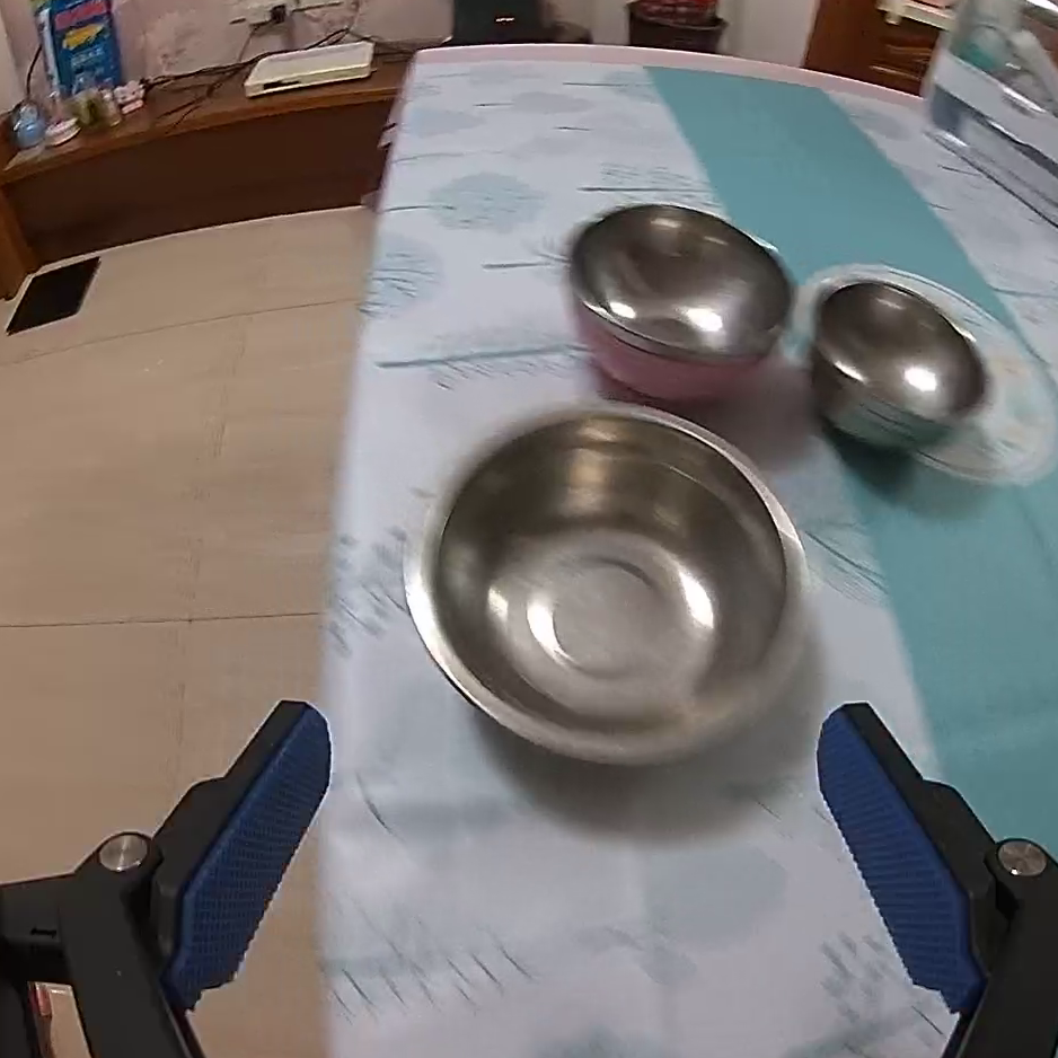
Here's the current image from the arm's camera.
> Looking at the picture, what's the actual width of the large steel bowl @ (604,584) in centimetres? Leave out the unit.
14.4
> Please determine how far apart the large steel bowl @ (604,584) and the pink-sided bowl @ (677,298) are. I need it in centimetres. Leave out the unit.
17.0
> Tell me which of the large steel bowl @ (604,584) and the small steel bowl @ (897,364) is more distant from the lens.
small steel bowl
